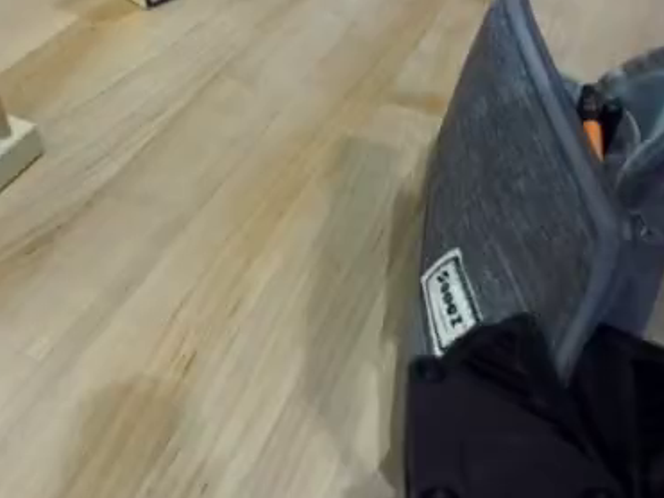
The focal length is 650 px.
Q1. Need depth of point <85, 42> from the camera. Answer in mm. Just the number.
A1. 386

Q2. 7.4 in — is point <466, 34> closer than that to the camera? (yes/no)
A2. no

